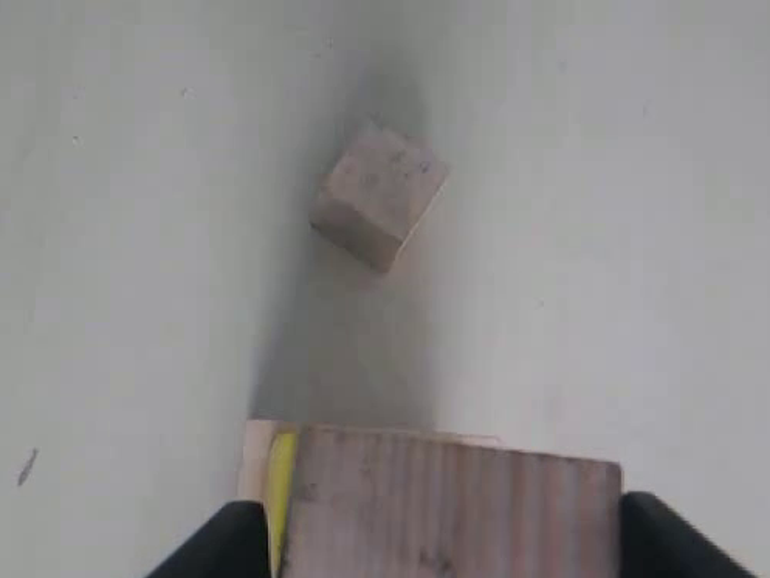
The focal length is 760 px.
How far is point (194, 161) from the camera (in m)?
0.33
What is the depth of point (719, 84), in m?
0.41
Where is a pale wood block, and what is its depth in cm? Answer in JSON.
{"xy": [451, 572], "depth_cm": 10.4}
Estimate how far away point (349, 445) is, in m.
0.11
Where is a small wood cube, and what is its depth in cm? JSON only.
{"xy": [372, 202], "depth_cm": 30.0}
